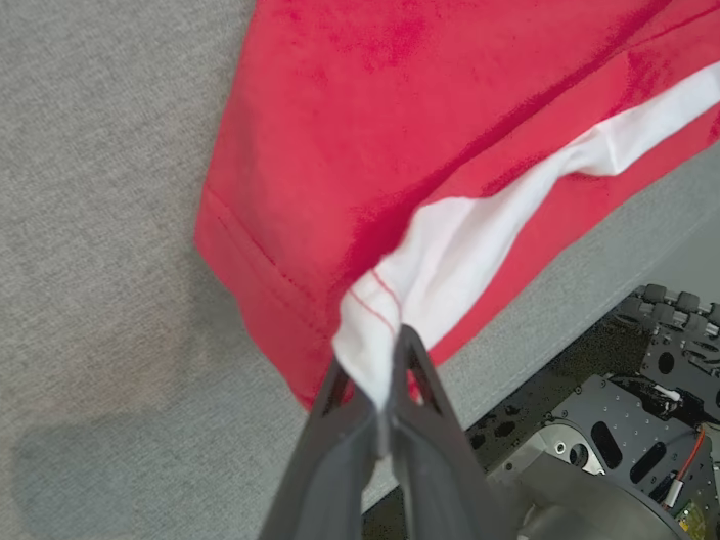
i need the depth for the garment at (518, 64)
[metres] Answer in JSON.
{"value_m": 0.213}
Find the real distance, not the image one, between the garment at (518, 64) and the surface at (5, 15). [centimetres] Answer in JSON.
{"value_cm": 19.3}
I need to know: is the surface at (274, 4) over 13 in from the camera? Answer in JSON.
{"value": false}
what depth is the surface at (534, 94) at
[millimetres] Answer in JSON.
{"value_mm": 213}
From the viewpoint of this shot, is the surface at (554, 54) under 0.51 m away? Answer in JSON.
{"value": true}
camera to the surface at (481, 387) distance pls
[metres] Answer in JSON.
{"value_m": 0.254}
